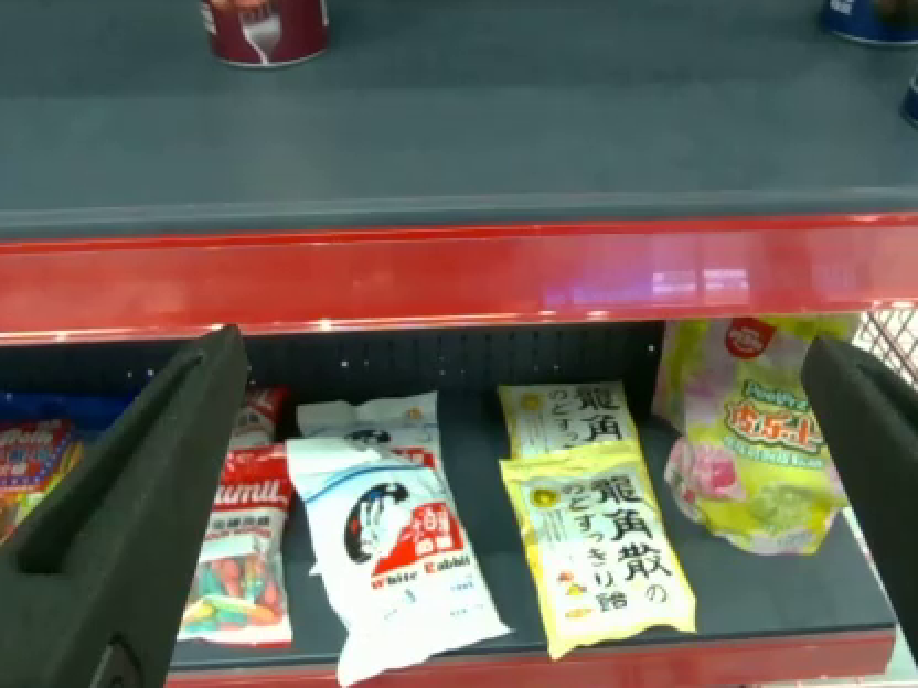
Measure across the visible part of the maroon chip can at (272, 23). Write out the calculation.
True span ~ 6.3 cm
Edges: (204, 23), (327, 23)
Span in the image = 327 - 204 = 123 px
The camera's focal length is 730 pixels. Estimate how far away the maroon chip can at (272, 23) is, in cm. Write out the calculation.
Depth = focal length * true span / span in the image = 730 * 6.3 / 123 = 37.4 cm
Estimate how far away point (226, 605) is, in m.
0.57
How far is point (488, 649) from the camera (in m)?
0.57
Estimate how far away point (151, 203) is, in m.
0.28
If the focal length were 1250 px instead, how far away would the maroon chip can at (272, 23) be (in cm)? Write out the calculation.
Depth = focal length * true span / span in the image = 1250 * 6.3 / 123 = 64.0 cm
